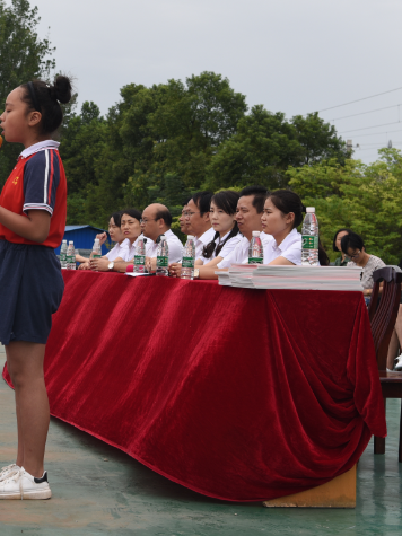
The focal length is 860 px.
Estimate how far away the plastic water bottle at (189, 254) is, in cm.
452.0
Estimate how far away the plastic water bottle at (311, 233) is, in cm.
357.4
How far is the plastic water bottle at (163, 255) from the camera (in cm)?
482.8
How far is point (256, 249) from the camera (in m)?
4.082
